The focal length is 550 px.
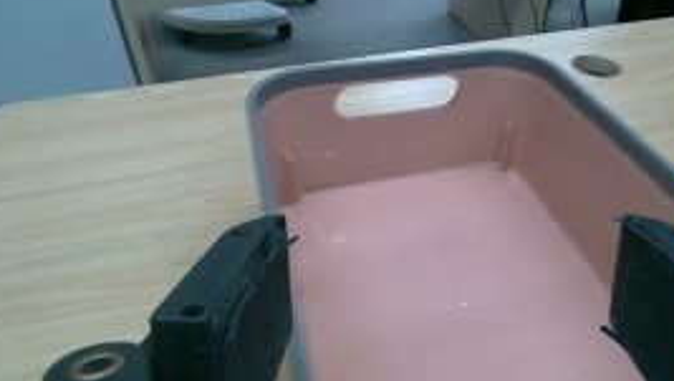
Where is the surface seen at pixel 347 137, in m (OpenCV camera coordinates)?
(0.008, -0.035, 0.365)

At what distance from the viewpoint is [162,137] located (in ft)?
1.468

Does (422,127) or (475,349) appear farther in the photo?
(422,127)

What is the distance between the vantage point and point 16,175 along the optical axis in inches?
16.25

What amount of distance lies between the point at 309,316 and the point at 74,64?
1.278m

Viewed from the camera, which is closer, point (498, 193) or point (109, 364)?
point (109, 364)

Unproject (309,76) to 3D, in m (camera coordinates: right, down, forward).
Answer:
(-0.016, -0.068, 0.340)

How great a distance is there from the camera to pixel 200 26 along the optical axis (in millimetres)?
1875

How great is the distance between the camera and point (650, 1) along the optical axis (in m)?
1.408

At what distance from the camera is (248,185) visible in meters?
0.396

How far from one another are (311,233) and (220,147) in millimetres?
128

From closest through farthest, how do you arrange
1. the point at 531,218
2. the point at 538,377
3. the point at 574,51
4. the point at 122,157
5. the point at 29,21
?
the point at 538,377 < the point at 531,218 < the point at 122,157 < the point at 574,51 < the point at 29,21

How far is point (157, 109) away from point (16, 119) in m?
0.109

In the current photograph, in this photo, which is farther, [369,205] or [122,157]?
[122,157]

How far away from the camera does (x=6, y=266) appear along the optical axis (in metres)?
0.343

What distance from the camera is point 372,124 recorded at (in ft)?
1.199

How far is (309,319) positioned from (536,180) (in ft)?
0.605

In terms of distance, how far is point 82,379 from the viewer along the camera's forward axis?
0.064 m

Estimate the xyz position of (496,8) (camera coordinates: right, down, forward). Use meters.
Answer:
(0.525, -0.595, 1.777)

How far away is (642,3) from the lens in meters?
1.442

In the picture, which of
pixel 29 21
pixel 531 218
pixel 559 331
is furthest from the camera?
pixel 29 21

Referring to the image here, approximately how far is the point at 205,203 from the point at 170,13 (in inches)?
66.72

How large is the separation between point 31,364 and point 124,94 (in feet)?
0.907
